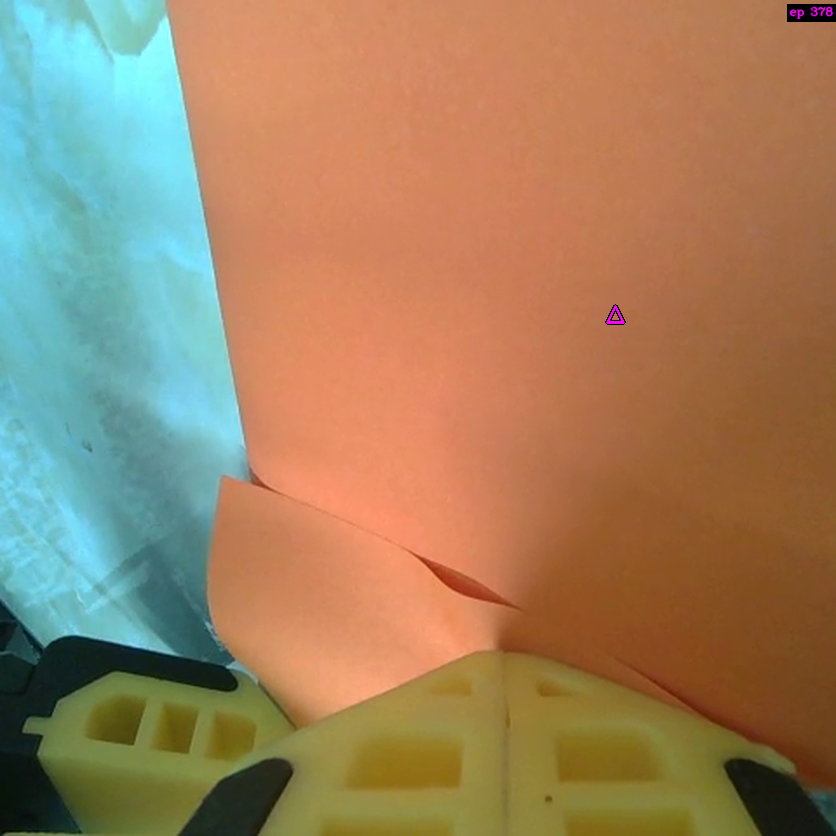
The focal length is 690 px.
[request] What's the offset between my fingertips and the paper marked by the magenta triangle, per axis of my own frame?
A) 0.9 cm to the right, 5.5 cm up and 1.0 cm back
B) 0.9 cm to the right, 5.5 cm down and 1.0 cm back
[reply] A) 0.9 cm to the right, 5.5 cm up and 1.0 cm back
